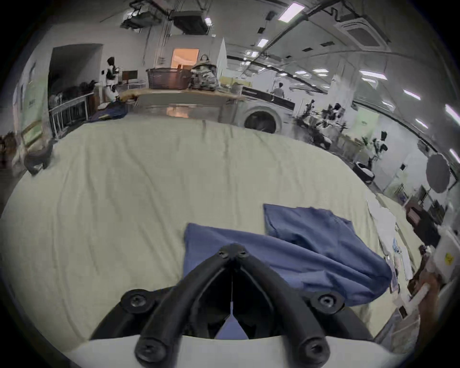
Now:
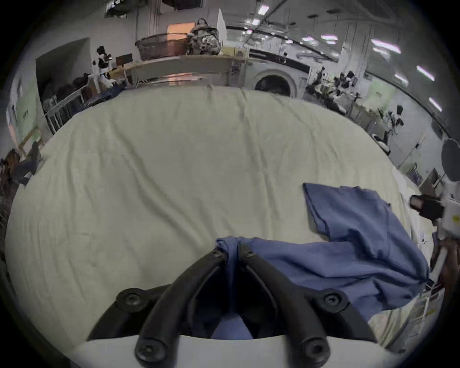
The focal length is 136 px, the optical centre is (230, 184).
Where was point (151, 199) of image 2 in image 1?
[158, 205]
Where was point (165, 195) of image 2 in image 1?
[168, 203]
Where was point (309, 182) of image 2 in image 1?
[268, 203]
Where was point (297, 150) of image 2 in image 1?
[265, 180]
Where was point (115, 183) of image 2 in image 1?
[131, 191]
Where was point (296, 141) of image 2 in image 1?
[265, 174]
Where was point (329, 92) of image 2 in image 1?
[317, 124]
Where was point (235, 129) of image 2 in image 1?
[219, 163]
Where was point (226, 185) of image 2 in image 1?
[209, 201]
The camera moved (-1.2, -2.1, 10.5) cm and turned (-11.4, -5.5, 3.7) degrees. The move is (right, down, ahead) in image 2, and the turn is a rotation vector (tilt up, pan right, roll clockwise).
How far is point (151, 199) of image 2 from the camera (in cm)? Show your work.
Same point in image 1: (158, 205)
Lens distortion: too large to triangulate
Estimated depth ~ 16.3 cm
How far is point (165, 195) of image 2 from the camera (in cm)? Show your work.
Same point in image 1: (168, 203)
Lens distortion: too large to triangulate
Estimated depth ~ 17.1 cm
